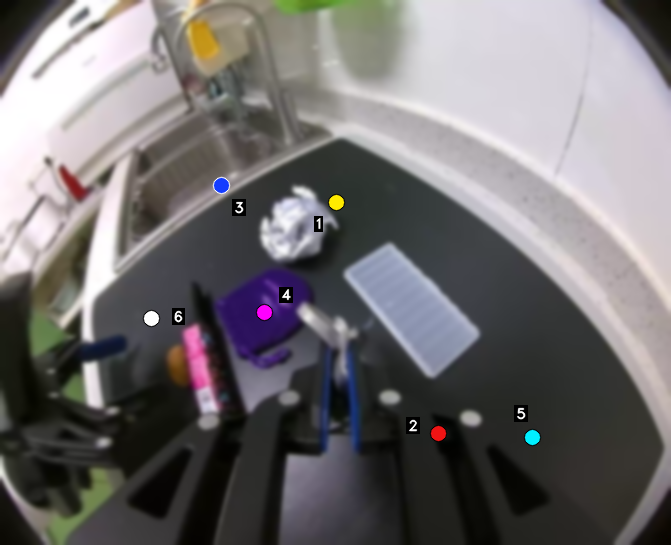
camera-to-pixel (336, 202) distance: 269 millimetres
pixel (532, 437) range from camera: 122 millimetres
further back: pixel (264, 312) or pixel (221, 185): pixel (221, 185)
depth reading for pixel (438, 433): 63 millimetres
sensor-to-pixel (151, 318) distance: 221 millimetres
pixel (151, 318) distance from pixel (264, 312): 142 millimetres
